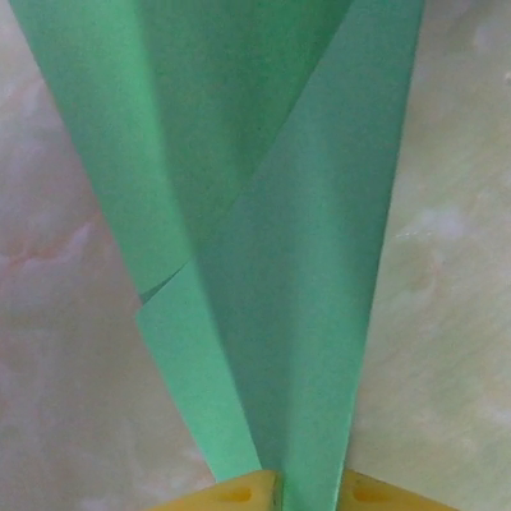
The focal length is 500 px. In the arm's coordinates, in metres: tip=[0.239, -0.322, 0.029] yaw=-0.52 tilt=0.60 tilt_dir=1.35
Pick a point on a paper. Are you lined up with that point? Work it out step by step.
Paper: at (272, 192)
Going straight down, the gripper lands at: (316, 446)
Gap right in the image ≈ -0.010 m
Gap up in the image ≈ 0.056 m
Image right, in the arm's axes = (cos(yaw), sin(yaw)) = (cos(-0.52), sin(-0.52)) = (0.868, -0.497)
Image up, in the arm's axes = (-sin(yaw), cos(yaw)) = (0.497, 0.868)
Move = gap right * image right + gap up * image up = -0.010 * (0.868, -0.497) + 0.056 * (0.497, 0.868) = (0.019, 0.054) m
Target = tip + move = (0.239, -0.322) + (0.019, 0.054) = (0.258, -0.268) m
Distance to move = sqrt(0.019^2 + 0.054^2) = 0.057 m
Lined up (within 0.02 m)? 0.057 >= 0.02, so no
